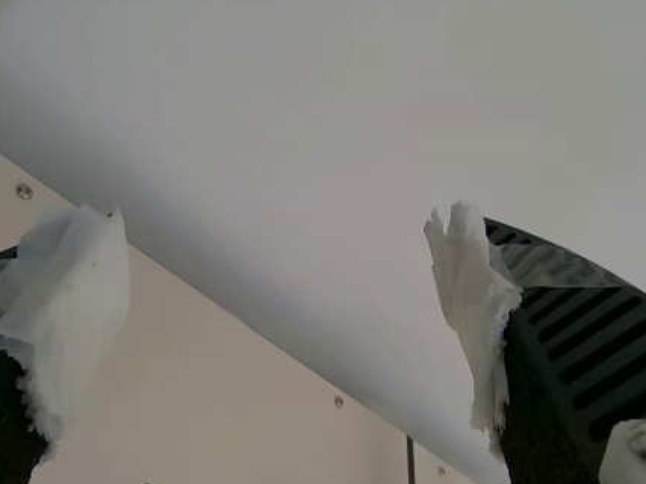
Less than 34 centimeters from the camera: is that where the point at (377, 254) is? Nope.
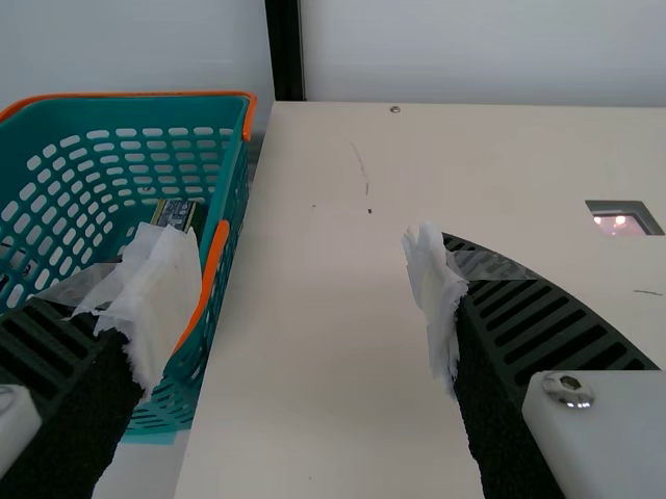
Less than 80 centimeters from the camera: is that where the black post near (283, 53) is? Yep.
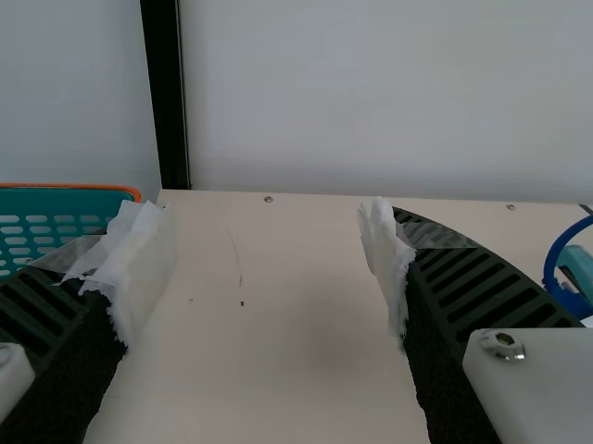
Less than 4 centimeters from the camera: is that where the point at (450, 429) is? Nope.
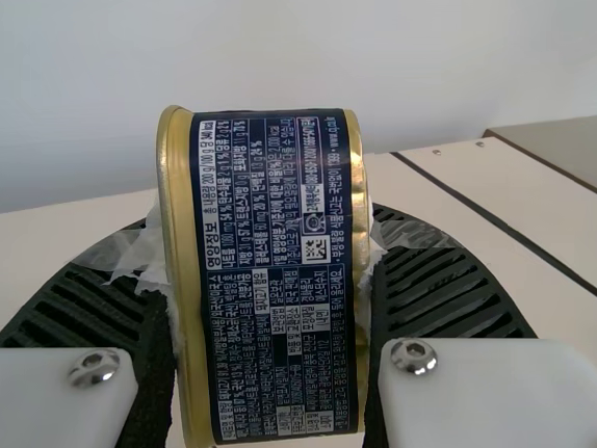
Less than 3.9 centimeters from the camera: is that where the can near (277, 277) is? Nope.
